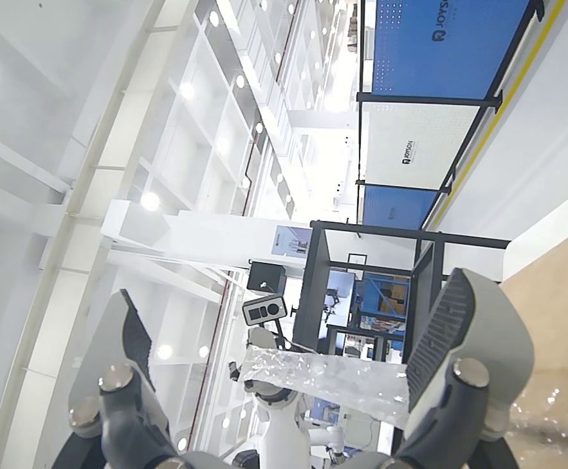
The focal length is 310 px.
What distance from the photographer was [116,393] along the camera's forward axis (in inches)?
2.86

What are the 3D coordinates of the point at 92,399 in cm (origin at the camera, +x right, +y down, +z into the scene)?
(-4.7, 4.1, 7.5)

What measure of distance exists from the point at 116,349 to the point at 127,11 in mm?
5926

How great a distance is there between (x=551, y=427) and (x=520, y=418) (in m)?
0.033

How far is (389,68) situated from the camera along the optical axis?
217.9cm

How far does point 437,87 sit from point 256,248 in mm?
2570

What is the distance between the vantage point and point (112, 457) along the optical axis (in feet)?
0.194

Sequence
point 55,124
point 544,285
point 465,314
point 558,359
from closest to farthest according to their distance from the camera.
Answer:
point 465,314, point 558,359, point 544,285, point 55,124

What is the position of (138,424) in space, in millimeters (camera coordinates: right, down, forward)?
(-31, 41, 65)

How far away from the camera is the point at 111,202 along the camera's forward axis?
12.564 feet

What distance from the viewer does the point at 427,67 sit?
83.86 inches

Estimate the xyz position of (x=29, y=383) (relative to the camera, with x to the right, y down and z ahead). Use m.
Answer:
(-2.762, 1.622, 3.320)

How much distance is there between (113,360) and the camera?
0.284ft

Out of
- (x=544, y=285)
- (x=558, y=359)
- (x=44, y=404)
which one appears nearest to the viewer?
(x=558, y=359)

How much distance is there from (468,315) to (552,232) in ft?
1.787

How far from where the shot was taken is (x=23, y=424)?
3.174m

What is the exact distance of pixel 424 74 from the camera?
217.3cm

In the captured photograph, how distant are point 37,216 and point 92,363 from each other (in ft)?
15.089

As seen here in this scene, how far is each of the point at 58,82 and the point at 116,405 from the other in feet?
16.645

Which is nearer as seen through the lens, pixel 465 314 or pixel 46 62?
pixel 465 314

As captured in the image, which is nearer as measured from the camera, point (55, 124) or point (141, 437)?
point (141, 437)

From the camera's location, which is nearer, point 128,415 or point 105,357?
point 128,415

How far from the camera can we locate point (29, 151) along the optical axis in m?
3.713
